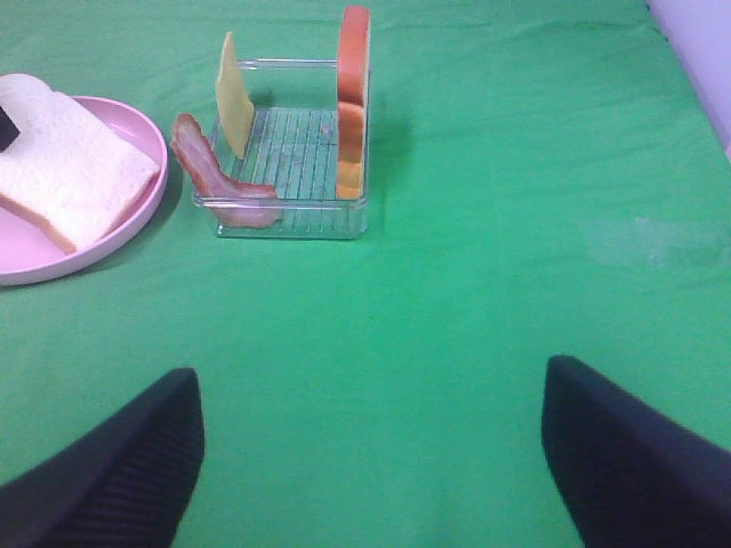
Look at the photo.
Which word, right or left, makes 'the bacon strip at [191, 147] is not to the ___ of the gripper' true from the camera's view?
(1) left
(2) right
2
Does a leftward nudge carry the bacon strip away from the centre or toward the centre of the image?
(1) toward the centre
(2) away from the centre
2
